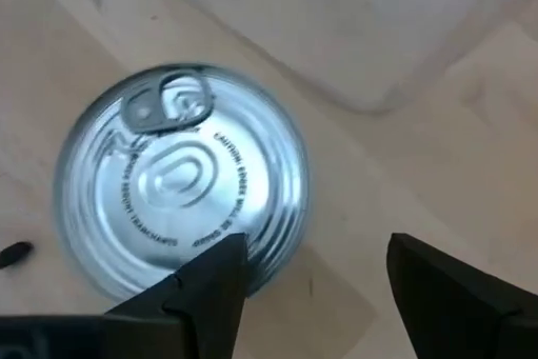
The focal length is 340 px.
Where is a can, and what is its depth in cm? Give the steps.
Pixel: (181, 184)
Edge pixels: (54, 187), (308, 173)
Span in pixels = sqrt((308 - 54)**2 + (187 - 173)**2) = 254 px
Physical span ~ 8.0 cm
Distance from the camera = focal length * physical span / span in pixels = 340 * 8.0 / 254 = 10.7 cm
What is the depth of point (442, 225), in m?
0.137
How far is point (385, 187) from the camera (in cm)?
14.0
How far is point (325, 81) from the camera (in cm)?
14.8
